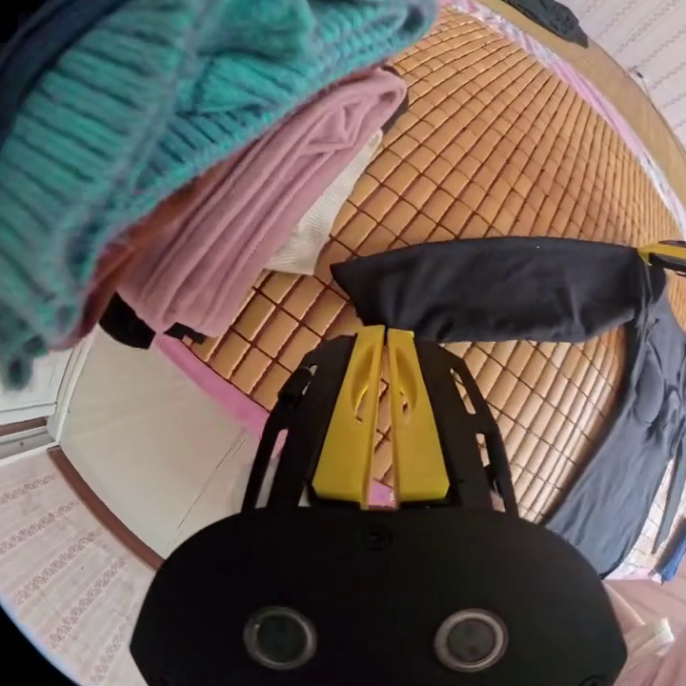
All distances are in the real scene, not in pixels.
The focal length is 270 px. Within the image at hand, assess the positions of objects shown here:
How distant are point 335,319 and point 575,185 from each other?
0.379 m

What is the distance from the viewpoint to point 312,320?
0.220 m

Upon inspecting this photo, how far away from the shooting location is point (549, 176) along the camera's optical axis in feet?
0.775

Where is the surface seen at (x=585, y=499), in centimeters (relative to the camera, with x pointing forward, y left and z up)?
(23.0, -31.6, -22.4)

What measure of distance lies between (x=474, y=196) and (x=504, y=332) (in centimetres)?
14.4

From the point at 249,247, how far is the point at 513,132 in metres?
0.356

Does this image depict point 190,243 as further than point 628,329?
No

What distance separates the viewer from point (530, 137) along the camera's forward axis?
9.32 inches

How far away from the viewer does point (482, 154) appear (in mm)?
232

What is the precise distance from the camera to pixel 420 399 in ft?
0.271

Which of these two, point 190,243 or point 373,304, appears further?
point 373,304

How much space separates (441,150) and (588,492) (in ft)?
1.558

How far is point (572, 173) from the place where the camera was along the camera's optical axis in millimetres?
240

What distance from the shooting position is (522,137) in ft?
0.776

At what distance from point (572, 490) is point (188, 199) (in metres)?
0.455

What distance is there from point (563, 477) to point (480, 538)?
32.6 cm

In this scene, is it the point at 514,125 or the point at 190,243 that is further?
the point at 514,125

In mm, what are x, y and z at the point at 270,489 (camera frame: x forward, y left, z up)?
(66, 20, -39)

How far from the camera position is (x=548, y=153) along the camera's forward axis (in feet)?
0.783

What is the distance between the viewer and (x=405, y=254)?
0.690ft

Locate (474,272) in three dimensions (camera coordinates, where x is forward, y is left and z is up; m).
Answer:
(0.217, -0.117, 0.064)
